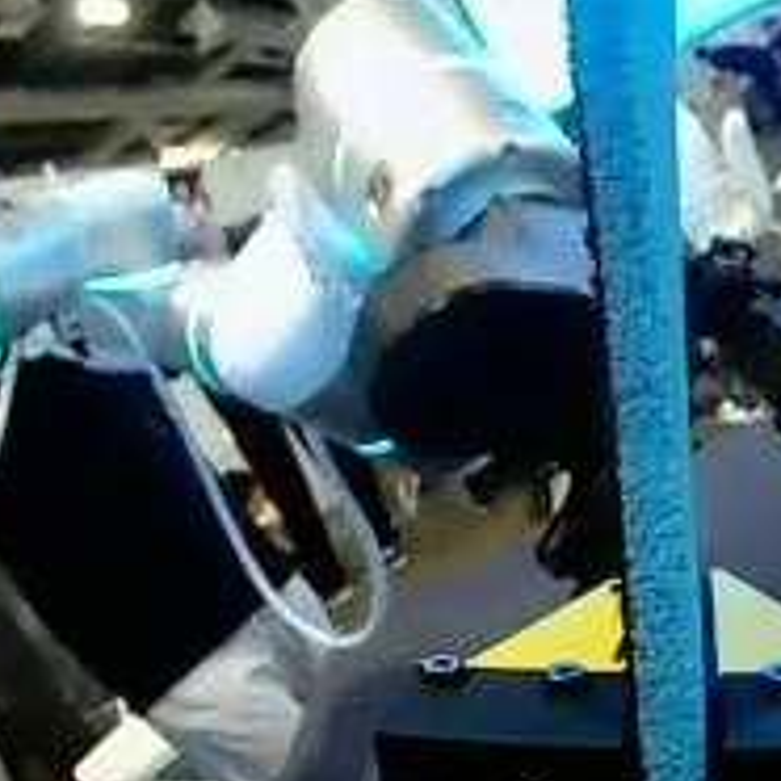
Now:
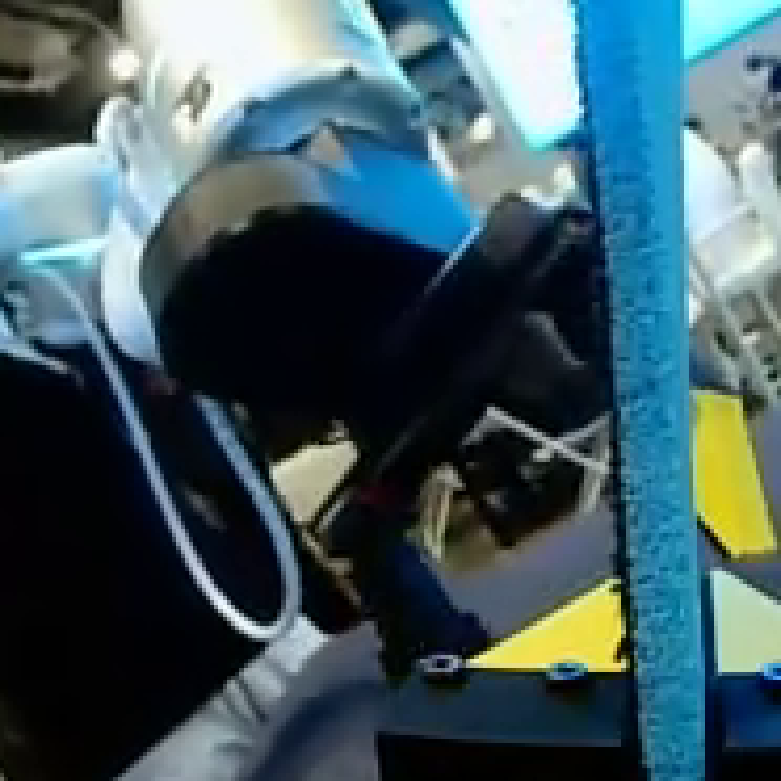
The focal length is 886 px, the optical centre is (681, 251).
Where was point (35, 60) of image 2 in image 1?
[3, 8]
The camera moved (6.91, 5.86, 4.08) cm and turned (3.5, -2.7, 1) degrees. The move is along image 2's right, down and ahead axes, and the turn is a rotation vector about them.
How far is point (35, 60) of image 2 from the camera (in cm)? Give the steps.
Match in image 1: (3, 8)
Lens distortion: too large to triangulate
Depth by eye ≈ 546.5 cm
